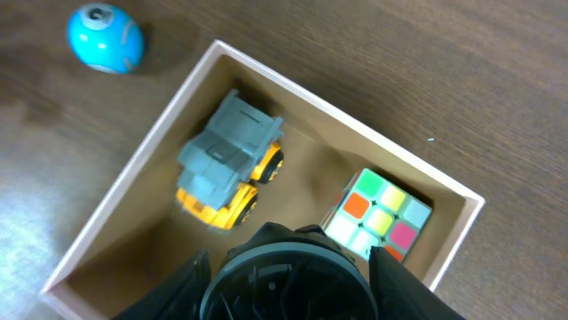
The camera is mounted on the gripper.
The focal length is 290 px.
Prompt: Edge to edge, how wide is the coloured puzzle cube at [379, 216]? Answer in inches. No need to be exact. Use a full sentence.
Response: The true width of the coloured puzzle cube at [379, 216] is 2 inches.

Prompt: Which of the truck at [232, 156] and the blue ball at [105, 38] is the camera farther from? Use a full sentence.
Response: Between the truck at [232, 156] and the blue ball at [105, 38], the object deeper in the scene is the blue ball.

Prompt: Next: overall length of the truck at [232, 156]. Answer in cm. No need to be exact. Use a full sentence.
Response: The maximum extent of the truck at [232, 156] is roughly 10 centimeters.

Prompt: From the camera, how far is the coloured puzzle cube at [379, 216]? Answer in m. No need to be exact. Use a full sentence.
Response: The range from the camera to the coloured puzzle cube at [379, 216] is 0.20 meters.

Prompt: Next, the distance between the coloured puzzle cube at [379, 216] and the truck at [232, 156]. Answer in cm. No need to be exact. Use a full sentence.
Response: The direct distance between the coloured puzzle cube at [379, 216] and the truck at [232, 156] works out to 11 centimeters.

